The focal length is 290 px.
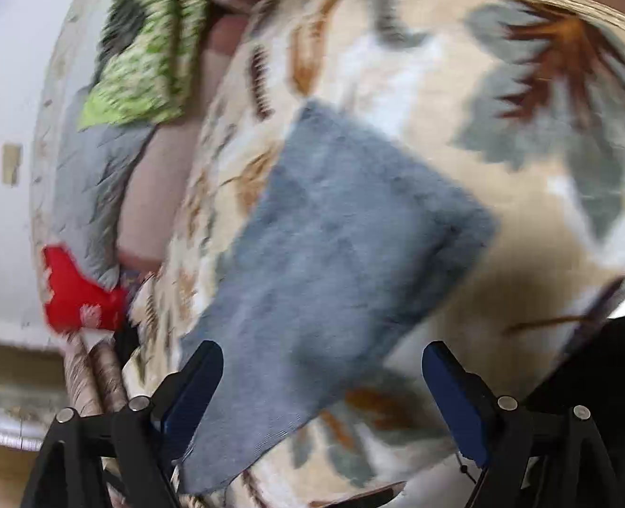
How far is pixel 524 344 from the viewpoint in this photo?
0.092 metres

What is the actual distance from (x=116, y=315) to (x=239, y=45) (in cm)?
96.9

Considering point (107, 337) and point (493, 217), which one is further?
point (107, 337)

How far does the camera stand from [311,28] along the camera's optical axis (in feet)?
0.831

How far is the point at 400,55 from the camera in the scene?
157 mm

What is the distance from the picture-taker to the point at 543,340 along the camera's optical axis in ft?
0.281

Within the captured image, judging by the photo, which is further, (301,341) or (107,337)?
(107,337)

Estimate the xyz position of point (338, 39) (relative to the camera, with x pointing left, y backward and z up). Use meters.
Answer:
(-0.023, -0.215, 0.198)

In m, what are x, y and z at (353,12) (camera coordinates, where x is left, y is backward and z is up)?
(-0.037, -0.202, 0.228)

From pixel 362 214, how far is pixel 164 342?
0.654m

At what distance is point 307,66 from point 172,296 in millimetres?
540

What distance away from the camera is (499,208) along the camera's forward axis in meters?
0.105

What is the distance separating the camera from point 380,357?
149mm

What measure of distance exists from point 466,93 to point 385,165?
0.202 feet

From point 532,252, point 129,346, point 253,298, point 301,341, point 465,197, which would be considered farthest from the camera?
point 129,346

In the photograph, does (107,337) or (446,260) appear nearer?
(446,260)

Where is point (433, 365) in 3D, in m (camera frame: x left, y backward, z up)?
(-0.044, -0.094, -0.040)

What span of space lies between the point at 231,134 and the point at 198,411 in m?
0.414

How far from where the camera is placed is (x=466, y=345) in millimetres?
114

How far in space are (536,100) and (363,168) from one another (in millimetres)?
105

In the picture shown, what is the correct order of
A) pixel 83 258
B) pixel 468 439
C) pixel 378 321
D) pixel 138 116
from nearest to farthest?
pixel 468 439 → pixel 378 321 → pixel 138 116 → pixel 83 258

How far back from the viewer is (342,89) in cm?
20.3

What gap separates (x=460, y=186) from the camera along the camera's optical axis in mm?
120
